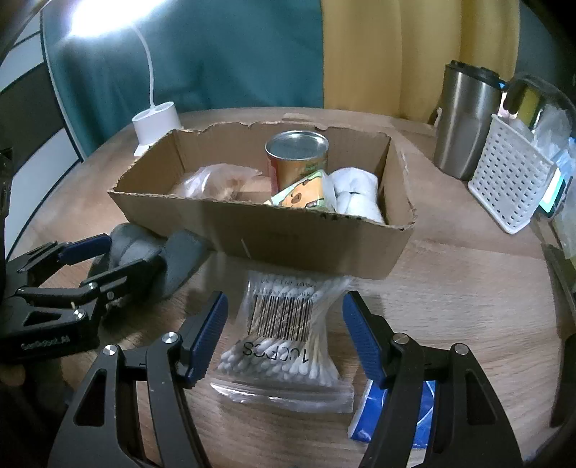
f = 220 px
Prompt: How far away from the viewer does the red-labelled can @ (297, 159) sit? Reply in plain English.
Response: The camera is separated from the red-labelled can @ (297, 159) by 0.163 metres.

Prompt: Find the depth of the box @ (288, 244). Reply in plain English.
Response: The box @ (288, 244) appears at a camera distance of 0.148 metres.

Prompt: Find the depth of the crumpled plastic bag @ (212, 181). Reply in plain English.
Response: Along the camera's viewing axis, the crumpled plastic bag @ (212, 181) is 0.189 metres out.

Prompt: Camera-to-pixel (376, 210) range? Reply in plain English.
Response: Pixel (376, 210) lies at roughly 0.162 metres from the camera.

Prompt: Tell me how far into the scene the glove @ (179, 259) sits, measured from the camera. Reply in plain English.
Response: Relative to the camera, the glove @ (179, 259) sits at a depth of 0.155 metres.

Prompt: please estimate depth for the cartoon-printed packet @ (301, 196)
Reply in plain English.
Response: Looking through the camera, the cartoon-printed packet @ (301, 196) is about 0.156 metres away.

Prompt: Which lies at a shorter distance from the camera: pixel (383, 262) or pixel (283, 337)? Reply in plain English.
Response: Between pixel (383, 262) and pixel (283, 337), the one closer to the camera is pixel (283, 337).

